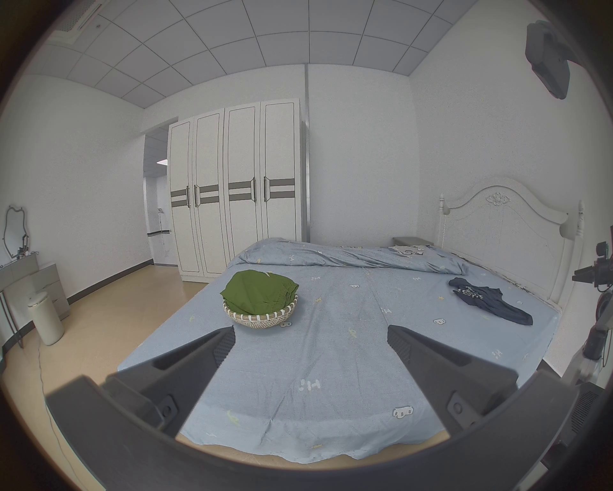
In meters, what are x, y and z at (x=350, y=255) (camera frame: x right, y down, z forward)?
(0.309, 0.069, 1.153)

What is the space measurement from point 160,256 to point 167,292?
66.34 inches

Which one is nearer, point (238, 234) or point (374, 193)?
point (238, 234)

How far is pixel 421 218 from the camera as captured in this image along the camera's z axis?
1958mm

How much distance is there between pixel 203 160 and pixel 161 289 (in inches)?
62.65

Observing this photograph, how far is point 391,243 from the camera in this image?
212.7 cm

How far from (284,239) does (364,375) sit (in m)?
1.37

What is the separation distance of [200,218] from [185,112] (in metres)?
1.86

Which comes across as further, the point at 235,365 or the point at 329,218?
the point at 329,218

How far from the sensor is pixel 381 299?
2.286 ft

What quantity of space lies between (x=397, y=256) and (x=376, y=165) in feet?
4.67

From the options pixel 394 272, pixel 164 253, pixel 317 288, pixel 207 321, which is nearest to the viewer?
pixel 207 321

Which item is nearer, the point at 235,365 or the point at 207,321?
the point at 235,365

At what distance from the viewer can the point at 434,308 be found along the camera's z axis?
58.6 centimetres

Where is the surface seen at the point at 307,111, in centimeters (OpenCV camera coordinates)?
(1.0, -171.3, 176.0)

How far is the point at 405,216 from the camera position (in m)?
2.05

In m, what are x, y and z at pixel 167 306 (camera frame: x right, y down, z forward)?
(-1.376, 0.595, 1.277)

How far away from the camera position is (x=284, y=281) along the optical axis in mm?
696

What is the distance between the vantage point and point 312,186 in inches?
79.28

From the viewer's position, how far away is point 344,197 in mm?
2033

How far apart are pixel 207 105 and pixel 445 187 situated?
324.2cm

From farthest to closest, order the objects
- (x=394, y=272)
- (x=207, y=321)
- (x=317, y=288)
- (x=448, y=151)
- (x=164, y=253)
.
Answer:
(x=164, y=253) → (x=448, y=151) → (x=394, y=272) → (x=317, y=288) → (x=207, y=321)

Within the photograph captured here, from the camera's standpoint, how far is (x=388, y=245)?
2.14m
